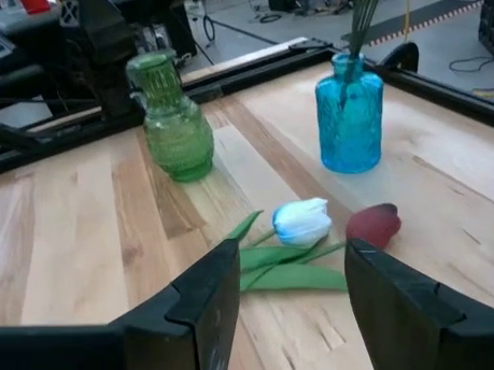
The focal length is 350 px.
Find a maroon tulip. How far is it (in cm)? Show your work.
Location: (373, 225)
Edges: (351, 216), (399, 229)
Apparent span = sqrt((399 - 351)**2 + (229 - 216)**2) = 50 px
Actual span ~ 3.6 cm
Distance from the camera = focal length * actual span / apparent span = 350 * 3.6 / 50 = 25.2 cm
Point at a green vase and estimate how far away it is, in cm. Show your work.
Location: (177, 127)
Edges: (154, 53), (192, 180)
Apparent span = sqrt((192 - 154)**2 + (180 - 53)**2) = 133 px
Actual span ~ 13.5 cm
Distance from the camera = focal length * actual span / apparent span = 350 * 13.5 / 133 = 35.5 cm
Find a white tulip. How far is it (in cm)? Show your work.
Location: (301, 221)
Edges: (275, 228), (330, 219)
Apparent span = sqrt((330 - 275)**2 + (228 - 219)**2) = 56 px
Actual span ~ 4.4 cm
Distance from the camera = focal length * actual span / apparent span = 350 * 4.4 / 56 = 27.5 cm
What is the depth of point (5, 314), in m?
0.290
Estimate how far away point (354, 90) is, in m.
0.310
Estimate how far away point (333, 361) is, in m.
0.213
